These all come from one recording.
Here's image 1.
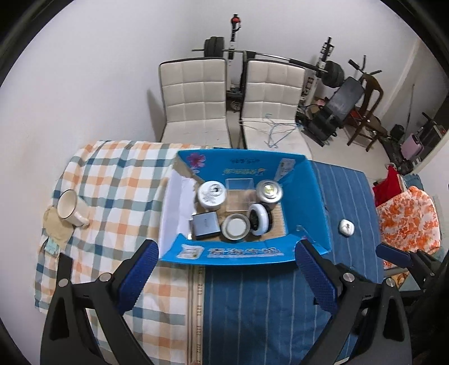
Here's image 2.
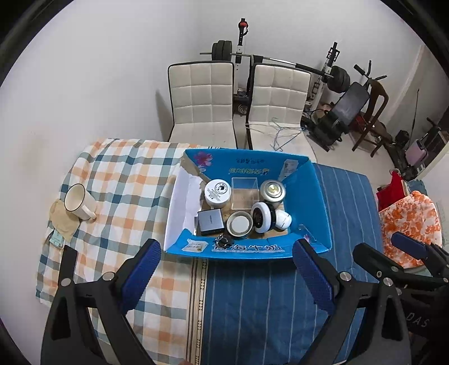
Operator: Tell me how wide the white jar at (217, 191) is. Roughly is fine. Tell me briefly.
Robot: I'd say 0.07 m.
